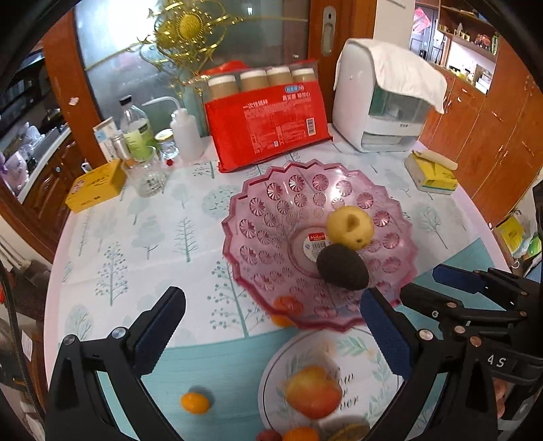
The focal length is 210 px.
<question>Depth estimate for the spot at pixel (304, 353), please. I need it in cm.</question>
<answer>24 centimetres</answer>
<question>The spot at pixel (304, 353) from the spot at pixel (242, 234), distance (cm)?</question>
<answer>18 centimetres</answer>
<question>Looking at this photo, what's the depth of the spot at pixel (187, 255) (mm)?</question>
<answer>322 millimetres</answer>
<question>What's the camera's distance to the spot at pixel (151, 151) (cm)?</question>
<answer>42 centimetres</answer>
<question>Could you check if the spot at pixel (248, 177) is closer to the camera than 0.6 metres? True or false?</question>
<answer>True</answer>
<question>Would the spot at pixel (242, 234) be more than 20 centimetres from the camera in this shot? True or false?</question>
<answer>True</answer>
